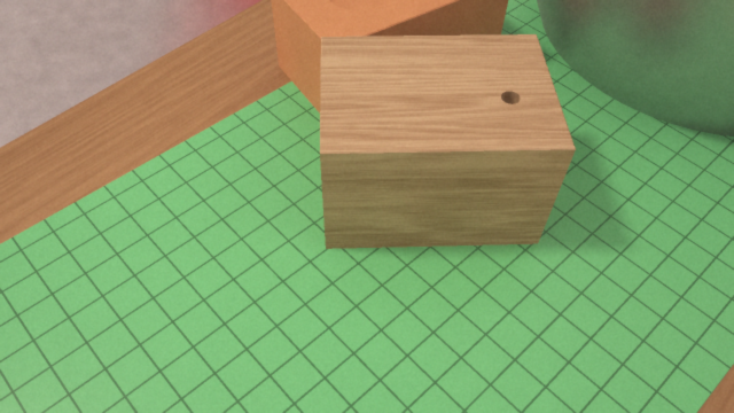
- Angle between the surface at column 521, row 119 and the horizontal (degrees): 0
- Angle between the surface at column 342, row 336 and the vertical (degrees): 90
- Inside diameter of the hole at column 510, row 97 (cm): 0.7
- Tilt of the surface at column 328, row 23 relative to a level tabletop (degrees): 0
